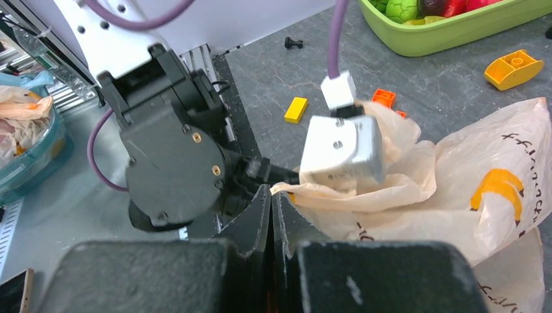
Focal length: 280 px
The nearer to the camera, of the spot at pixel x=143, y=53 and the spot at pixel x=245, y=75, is the spot at pixel x=143, y=53.
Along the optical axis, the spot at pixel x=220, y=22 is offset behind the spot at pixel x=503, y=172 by twenty inches.
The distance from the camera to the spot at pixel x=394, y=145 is eight inches.
